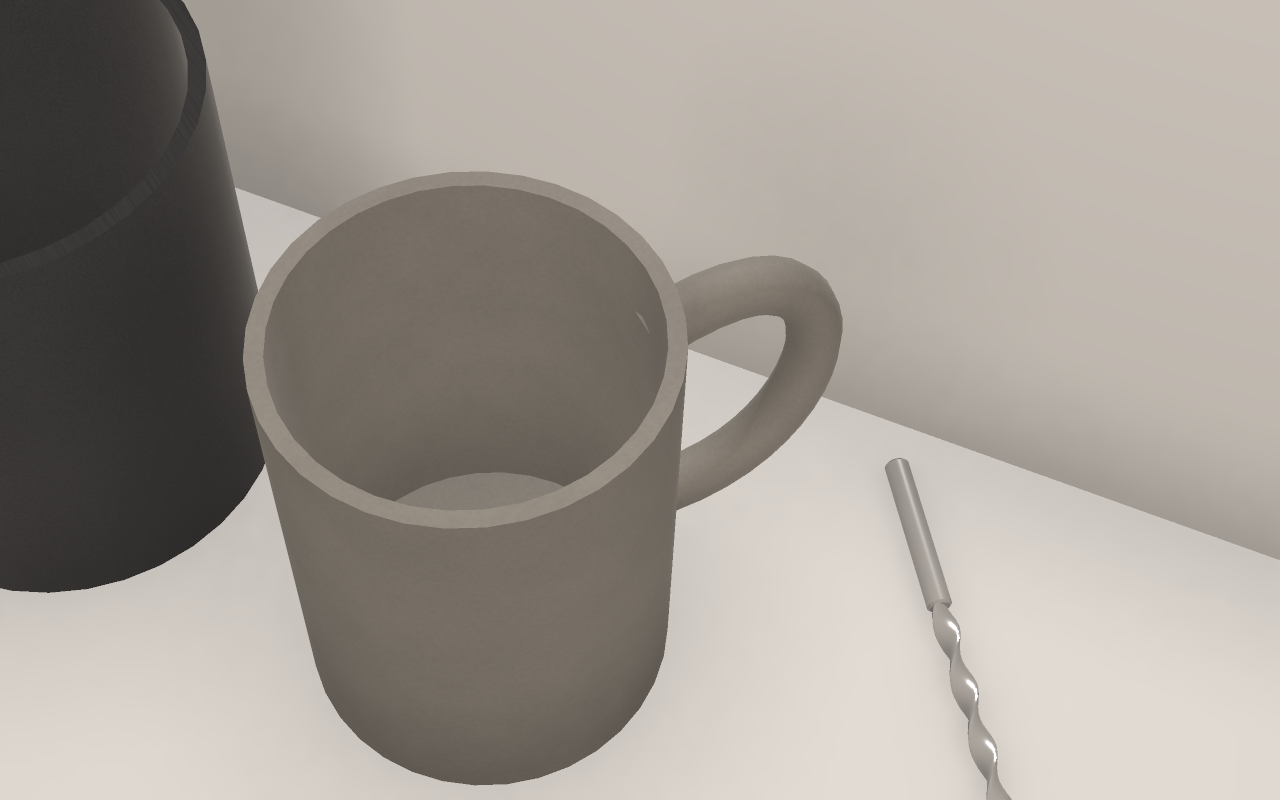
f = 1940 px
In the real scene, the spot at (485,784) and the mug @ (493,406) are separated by 69 mm, point to point.
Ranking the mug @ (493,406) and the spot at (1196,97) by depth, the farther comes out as the mug @ (493,406).
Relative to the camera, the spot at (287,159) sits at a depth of 409 mm.
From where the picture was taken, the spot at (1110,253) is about 331 mm away.
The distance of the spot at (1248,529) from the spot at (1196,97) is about 110 mm.
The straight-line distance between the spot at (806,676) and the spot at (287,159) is 154 mm.
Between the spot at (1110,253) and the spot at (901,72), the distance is 49 mm.
